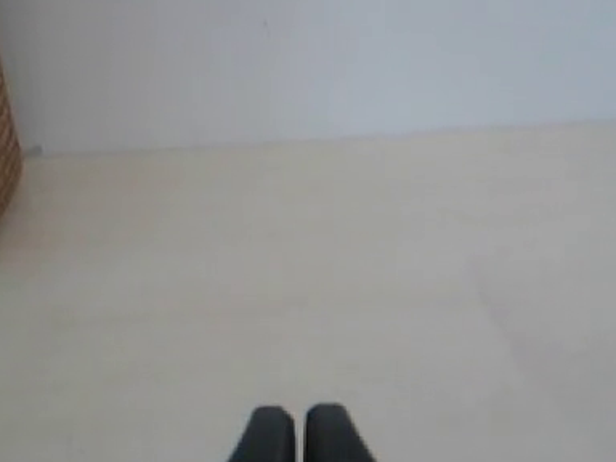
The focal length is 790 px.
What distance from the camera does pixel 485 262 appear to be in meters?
0.516

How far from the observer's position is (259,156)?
0.686 metres

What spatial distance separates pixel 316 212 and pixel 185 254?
4.16 inches

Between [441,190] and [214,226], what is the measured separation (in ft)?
0.582

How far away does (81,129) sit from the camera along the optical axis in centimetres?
68.4

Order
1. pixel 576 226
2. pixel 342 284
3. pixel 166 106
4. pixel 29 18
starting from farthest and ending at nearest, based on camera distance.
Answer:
pixel 166 106
pixel 29 18
pixel 576 226
pixel 342 284

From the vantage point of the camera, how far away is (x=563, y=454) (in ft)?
1.207

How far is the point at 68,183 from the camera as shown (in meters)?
0.659

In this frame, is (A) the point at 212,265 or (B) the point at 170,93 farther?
(B) the point at 170,93

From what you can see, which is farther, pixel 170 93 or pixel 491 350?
pixel 170 93

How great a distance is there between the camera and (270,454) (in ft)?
0.318

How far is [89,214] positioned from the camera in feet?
1.998

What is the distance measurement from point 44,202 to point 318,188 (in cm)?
21.8

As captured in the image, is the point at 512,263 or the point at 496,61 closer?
the point at 512,263

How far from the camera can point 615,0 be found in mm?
644

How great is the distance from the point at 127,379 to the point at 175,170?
271 millimetres

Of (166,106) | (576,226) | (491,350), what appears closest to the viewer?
(491,350)

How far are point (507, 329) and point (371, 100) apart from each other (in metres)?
0.289

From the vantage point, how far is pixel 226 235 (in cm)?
56.9

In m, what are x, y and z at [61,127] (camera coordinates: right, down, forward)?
(-0.212, -0.089, 0.683)

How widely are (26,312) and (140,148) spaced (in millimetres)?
237

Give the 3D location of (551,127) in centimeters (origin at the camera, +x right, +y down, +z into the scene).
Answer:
(21.4, -9.1, 70.2)

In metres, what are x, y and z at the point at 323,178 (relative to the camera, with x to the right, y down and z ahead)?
(0.012, -0.042, 0.639)
